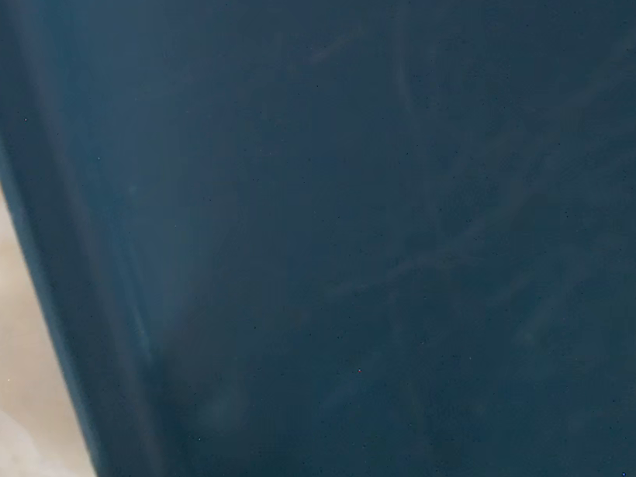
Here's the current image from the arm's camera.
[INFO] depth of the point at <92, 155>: 3.2 in
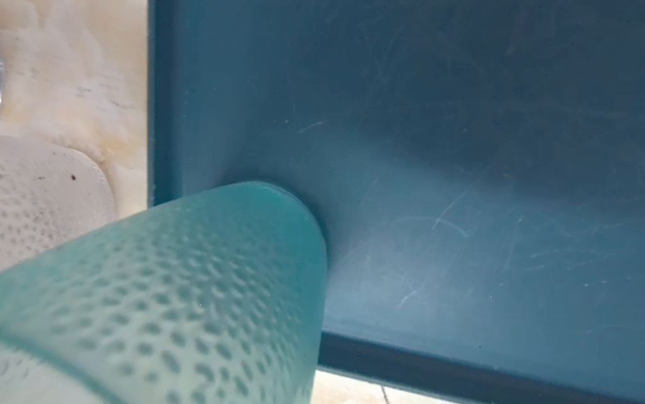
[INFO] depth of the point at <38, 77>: 7.1 in
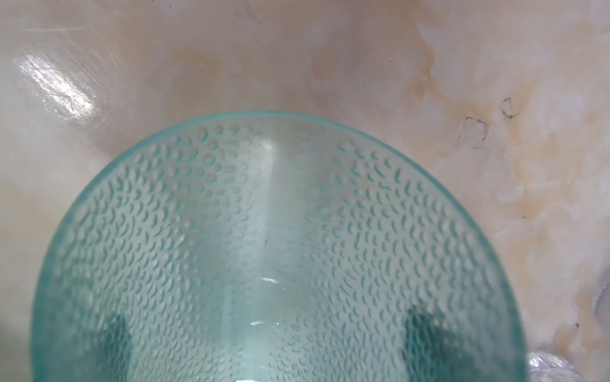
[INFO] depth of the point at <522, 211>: 6.8 in
